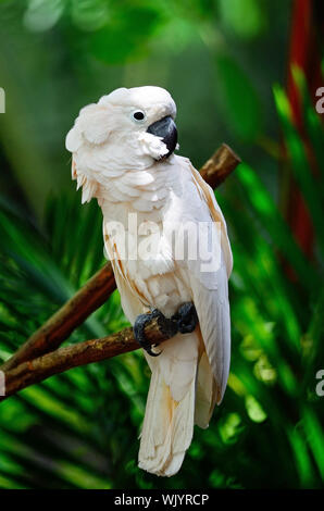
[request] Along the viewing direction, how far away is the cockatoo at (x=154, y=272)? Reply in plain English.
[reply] Roughly 39.8 in.
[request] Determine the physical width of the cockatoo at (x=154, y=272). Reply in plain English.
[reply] 5.5 in
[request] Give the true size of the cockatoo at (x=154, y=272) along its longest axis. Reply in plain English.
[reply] close to 17.7 in
